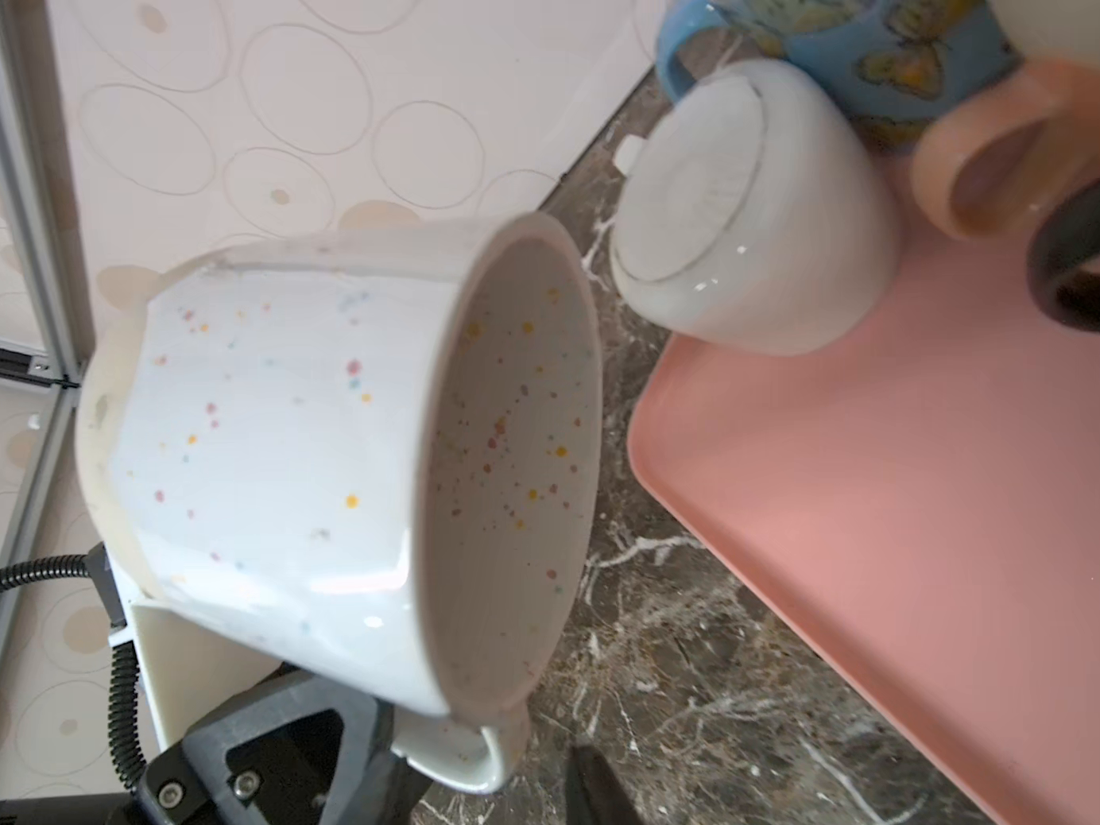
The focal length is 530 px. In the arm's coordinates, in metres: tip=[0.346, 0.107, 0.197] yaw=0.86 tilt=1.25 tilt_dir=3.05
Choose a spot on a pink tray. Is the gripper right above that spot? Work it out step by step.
Pink tray: at (968, 488)
Going straight down, the gripper lands at: (936, 746)
Error right in the picture: about 0.028 m
Error up in the picture: about 0.077 m
Picture right, in the arm's axes = (cos(yaw), sin(yaw)) = (cos(0.86), sin(0.86)) = (0.652, 0.758)
Picture up, in the arm's axes = (-sin(yaw), cos(yaw)) = (-0.758, 0.652)
Move = error right * picture right + error up * picture up = 0.028 * (0.652, 0.758) + 0.077 * (-0.758, 0.652) = (-0.040, 0.071) m
Goal = tip + move = (0.346, 0.107) + (-0.040, 0.071) = (0.306, 0.178) m
Distance to move = sqrt((-0.040)^2 + 0.071^2) = 0.081 m
Lined up (within 0.02 m)? 0.081 >= 0.02, so no
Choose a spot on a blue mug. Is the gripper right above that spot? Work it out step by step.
Blue mug: at (899, 57)
Going straight down, the gripper lands at: (936, 746)
Error right in the picture: about 0.066 m, ignoring height (the point only appears left of the landing spot because of the viewpoint)
Error up in the picture: about 0.196 m
Picture right, in the arm's axes = (cos(yaw), sin(yaw)) = (cos(0.86), sin(0.86)) = (0.652, 0.758)
Picture up, in the arm's axes = (-sin(yaw), cos(yaw)) = (-0.758, 0.652)
Move = error right * picture right + error up * picture up = 0.066 * (0.652, 0.758) + 0.196 * (-0.758, 0.652) = (-0.106, 0.178) m
Goal = tip + move = (0.346, 0.107) + (-0.106, 0.178) = (0.240, 0.285) m
Distance to move = sqrt((-0.106)^2 + 0.178^2) = 0.207 m
Lined up (within 0.02 m)? 0.207 >= 0.02, so no
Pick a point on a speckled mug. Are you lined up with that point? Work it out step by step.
Speckled mug: at (338, 431)
Going straight down, the gripper lands at: (936, 746)
Error right in the picture: about 0.024 m, ignoring height (the point only appears left of the landing spot because of the viewpoint)
Error up in the picture: about 0.043 m
Picture right, in the arm's axes = (cos(yaw), sin(yaw)) = (cos(0.86), sin(0.86)) = (0.652, 0.758)
Picture up, in the arm's axes = (-sin(yaw), cos(yaw)) = (-0.758, 0.652)
Move = error right * picture right + error up * picture up = 0.024 * (0.652, 0.758) + 0.043 * (-0.758, 0.652) = (-0.017, 0.046) m
Goal = tip + move = (0.346, 0.107) + (-0.017, 0.046) = (0.329, 0.153) m
Distance to move = sqrt((-0.017)^2 + 0.046^2) = 0.049 m
Lined up (within 0.02 m)? 0.049 >= 0.02, so no
